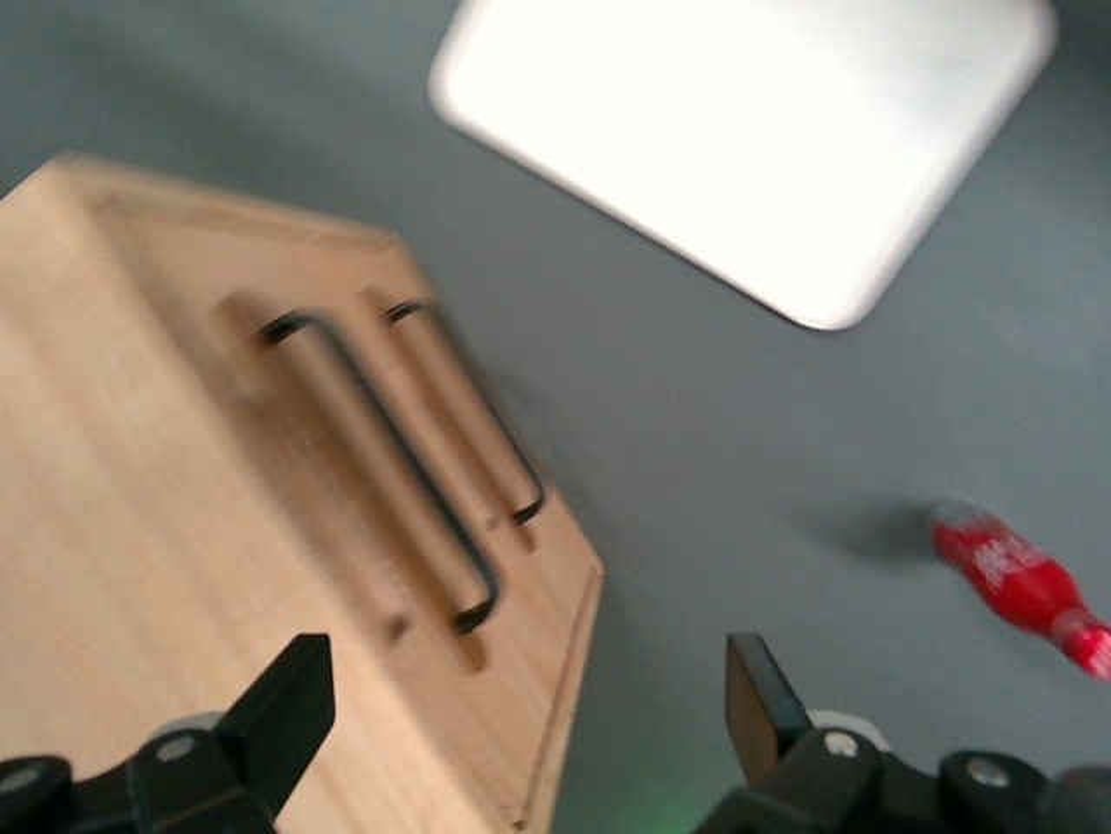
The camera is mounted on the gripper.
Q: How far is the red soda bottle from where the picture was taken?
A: 43.0cm, roughly.
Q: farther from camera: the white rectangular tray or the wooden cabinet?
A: I'd go with the white rectangular tray.
